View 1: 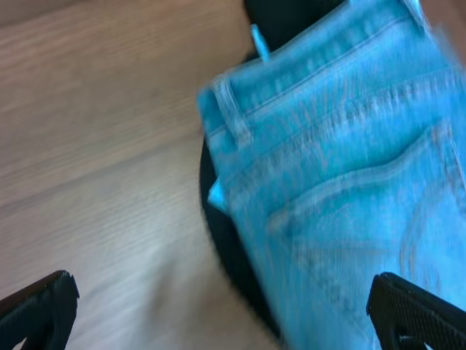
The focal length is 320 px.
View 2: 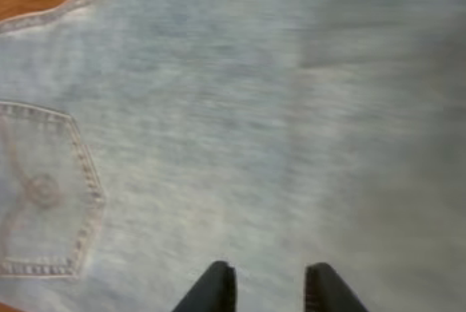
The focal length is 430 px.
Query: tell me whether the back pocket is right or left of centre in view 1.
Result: right
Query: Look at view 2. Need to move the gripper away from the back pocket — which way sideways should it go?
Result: right
